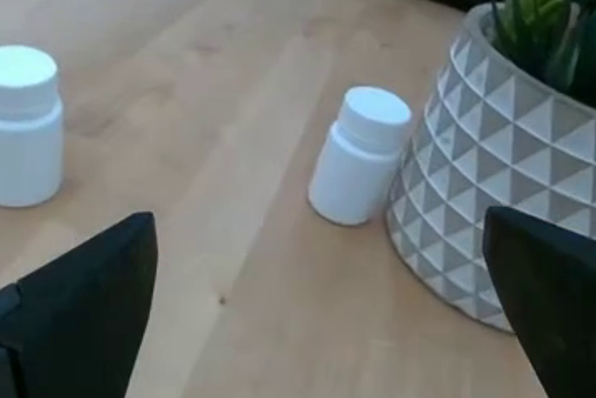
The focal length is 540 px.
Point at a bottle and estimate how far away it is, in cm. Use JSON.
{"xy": [17, 107], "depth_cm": 23.2}
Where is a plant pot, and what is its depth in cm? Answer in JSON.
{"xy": [513, 145], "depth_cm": 22.6}
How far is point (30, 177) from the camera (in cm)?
25.5
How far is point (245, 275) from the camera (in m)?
0.262
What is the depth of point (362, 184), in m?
0.288
